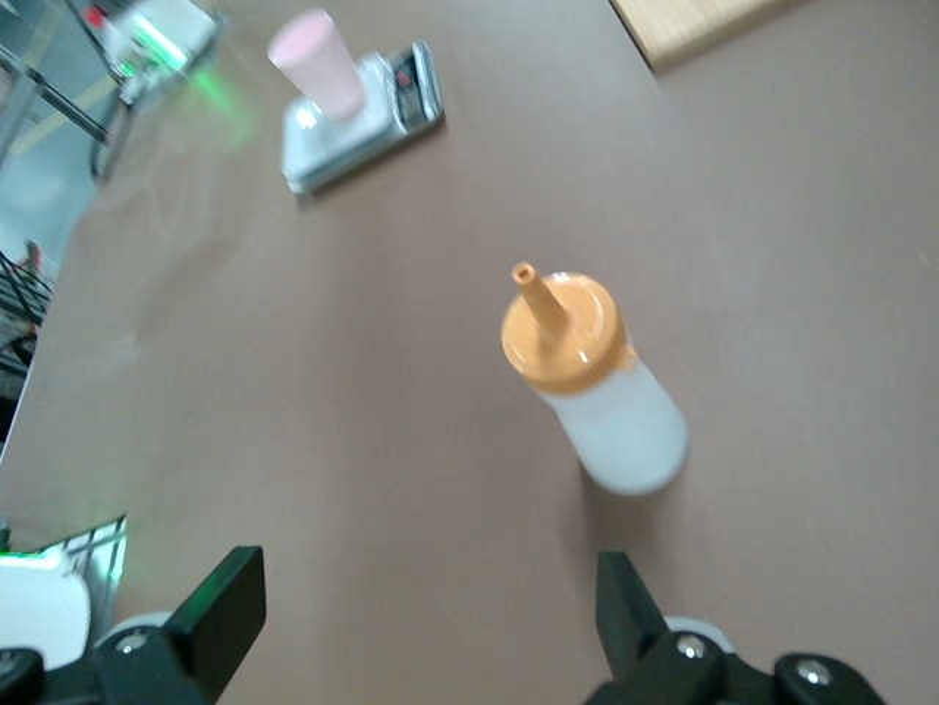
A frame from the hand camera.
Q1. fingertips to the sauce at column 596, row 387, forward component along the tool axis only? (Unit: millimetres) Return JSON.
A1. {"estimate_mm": 90}

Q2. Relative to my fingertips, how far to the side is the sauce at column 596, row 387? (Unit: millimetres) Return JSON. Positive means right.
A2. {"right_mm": 66}

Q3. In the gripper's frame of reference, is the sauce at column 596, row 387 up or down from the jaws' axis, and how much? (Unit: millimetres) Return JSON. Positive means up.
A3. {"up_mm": 36}

